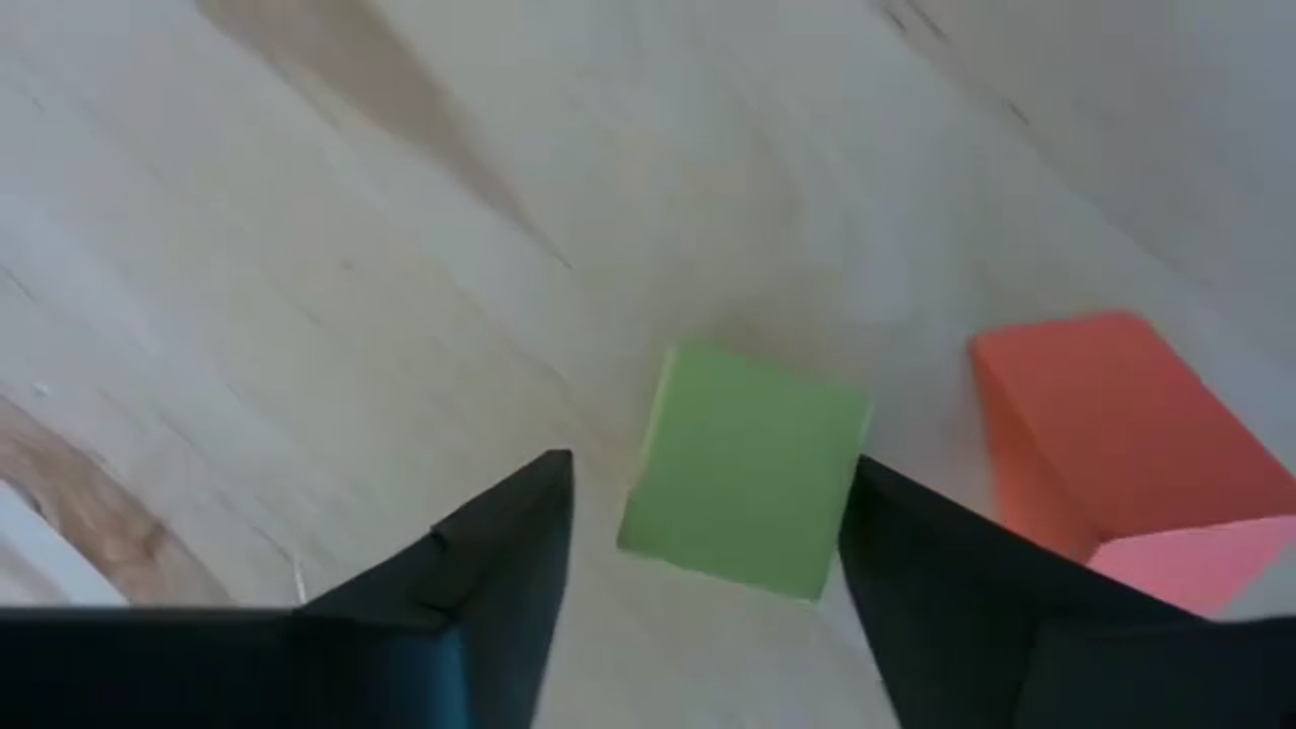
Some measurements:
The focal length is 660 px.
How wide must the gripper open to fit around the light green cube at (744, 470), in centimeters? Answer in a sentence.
A grasp on the light green cube at (744, 470) requires a jaw opening of about 2.9 cm.
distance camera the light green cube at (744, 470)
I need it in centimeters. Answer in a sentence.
The light green cube at (744, 470) is at a depth of 9.2 cm.
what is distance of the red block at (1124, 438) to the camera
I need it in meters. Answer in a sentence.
Seen from the camera, the red block at (1124, 438) lies at a depth of 0.098 m.
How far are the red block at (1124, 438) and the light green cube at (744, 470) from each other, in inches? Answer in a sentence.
Measured point to point, the red block at (1124, 438) and the light green cube at (744, 470) are 2.3 in apart.
